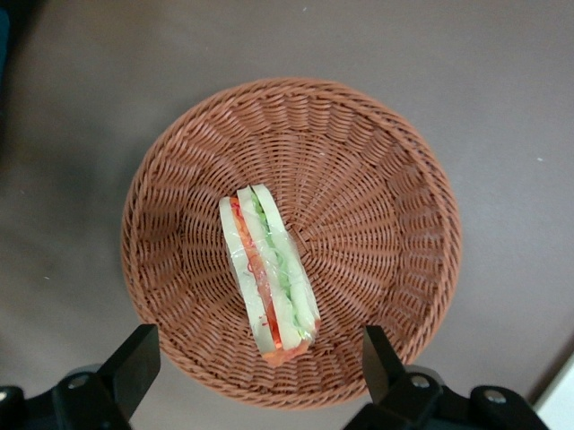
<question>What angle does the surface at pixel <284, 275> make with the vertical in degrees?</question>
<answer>42</answer>
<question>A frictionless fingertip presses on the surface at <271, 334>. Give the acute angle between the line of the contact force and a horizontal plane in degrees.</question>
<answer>51</answer>
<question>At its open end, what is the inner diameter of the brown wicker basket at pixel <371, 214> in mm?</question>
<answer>273</answer>
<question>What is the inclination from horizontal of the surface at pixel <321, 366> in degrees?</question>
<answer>58</answer>
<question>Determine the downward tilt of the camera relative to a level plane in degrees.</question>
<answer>83</answer>
